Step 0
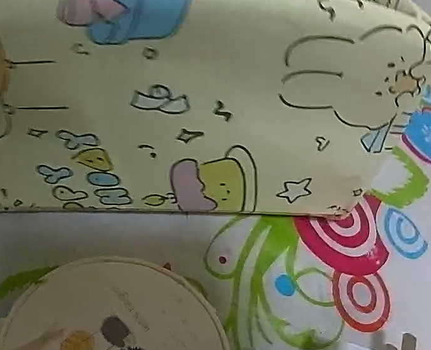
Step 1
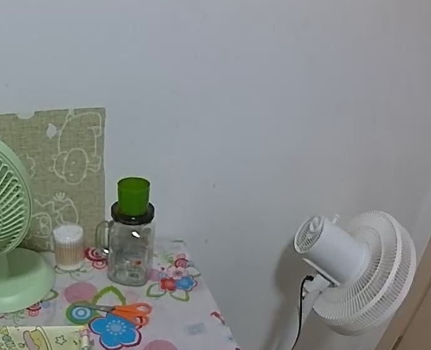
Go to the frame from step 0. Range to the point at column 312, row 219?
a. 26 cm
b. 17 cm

b.

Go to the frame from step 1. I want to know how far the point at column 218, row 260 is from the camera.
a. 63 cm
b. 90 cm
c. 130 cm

b.

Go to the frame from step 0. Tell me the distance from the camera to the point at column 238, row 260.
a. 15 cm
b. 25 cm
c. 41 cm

a.

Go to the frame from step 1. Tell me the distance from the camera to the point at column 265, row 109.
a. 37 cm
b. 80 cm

b.

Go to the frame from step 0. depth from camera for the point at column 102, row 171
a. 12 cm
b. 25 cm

a.

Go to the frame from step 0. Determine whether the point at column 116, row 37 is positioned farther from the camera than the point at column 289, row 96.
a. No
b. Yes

a.

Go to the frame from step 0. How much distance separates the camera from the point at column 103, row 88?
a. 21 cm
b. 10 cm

b.

